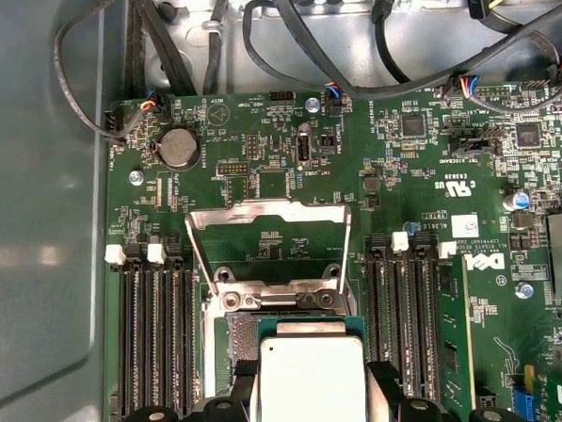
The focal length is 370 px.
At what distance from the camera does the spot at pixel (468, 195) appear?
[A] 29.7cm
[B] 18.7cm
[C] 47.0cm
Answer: [B] 18.7cm
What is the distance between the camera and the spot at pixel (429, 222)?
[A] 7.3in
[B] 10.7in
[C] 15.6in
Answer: [A] 7.3in
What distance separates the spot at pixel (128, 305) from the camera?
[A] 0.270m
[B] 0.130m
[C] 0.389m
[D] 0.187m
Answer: [D] 0.187m
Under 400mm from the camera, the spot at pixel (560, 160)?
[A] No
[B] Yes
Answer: [B] Yes
